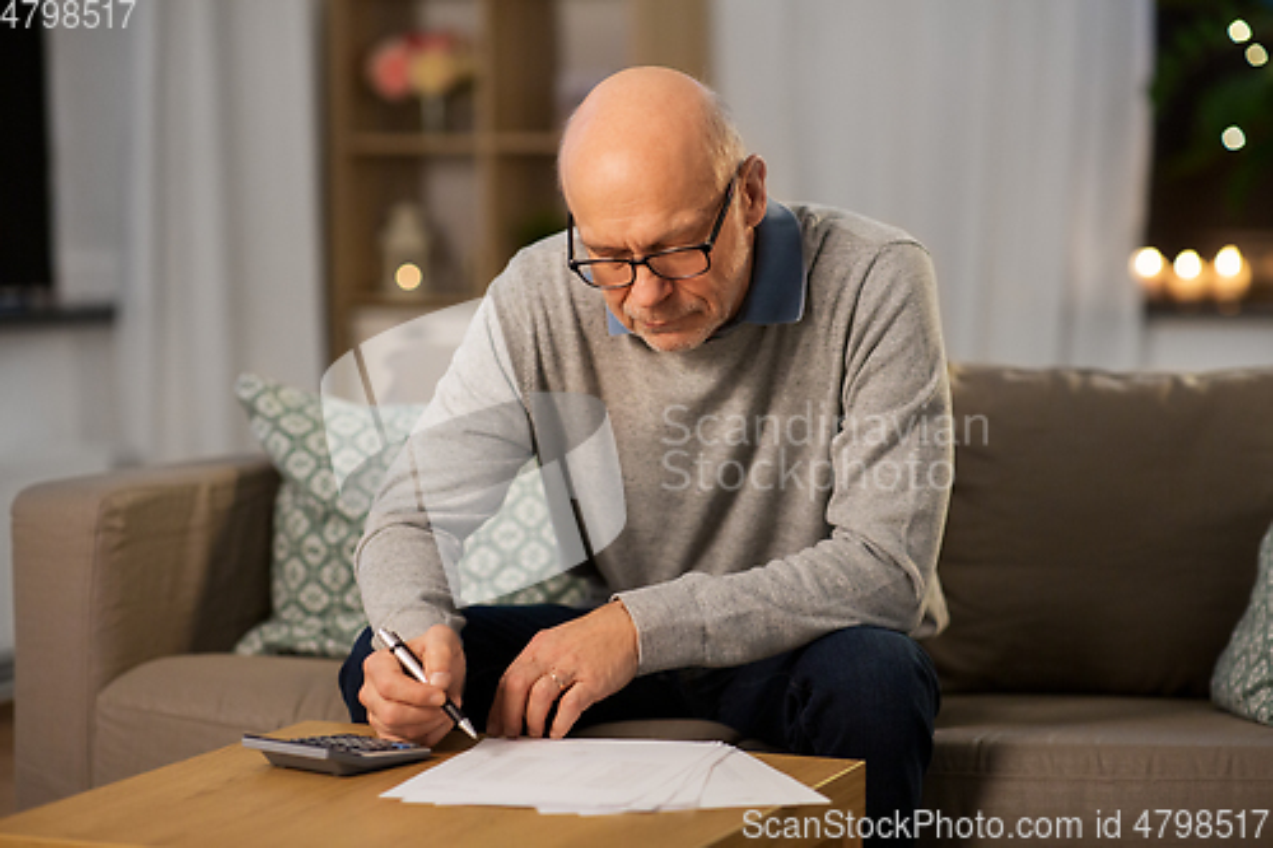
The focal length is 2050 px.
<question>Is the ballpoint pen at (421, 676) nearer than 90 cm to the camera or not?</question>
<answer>no</answer>
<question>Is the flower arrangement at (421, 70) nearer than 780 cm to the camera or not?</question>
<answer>yes</answer>
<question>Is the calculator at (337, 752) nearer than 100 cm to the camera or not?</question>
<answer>no</answer>
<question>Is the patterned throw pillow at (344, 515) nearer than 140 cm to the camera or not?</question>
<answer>no</answer>
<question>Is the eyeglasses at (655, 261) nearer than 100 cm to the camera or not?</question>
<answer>no</answer>
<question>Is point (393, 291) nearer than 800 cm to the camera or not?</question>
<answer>yes</answer>
